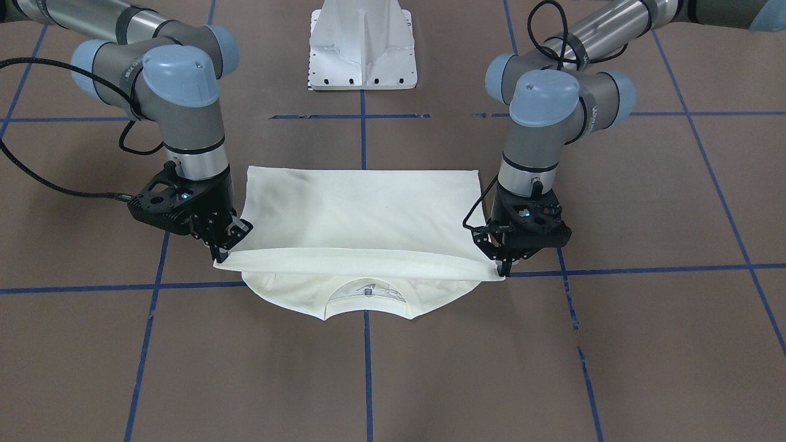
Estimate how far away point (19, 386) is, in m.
0.725
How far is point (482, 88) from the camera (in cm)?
105.6
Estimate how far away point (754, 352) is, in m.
0.810
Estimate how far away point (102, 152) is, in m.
0.922
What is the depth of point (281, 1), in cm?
113.7
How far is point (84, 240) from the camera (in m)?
0.842
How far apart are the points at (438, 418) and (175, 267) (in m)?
0.567
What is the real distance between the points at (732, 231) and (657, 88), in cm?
40.0
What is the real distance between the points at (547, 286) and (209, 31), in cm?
73.9
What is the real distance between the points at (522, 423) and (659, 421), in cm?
24.8
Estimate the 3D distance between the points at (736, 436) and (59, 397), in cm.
117.8
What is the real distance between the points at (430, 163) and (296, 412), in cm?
57.3
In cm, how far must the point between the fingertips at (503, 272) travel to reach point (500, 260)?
3.7
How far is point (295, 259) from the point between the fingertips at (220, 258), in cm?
12.1
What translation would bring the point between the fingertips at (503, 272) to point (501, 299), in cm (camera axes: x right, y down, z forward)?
2.3, 6.6, 10.3
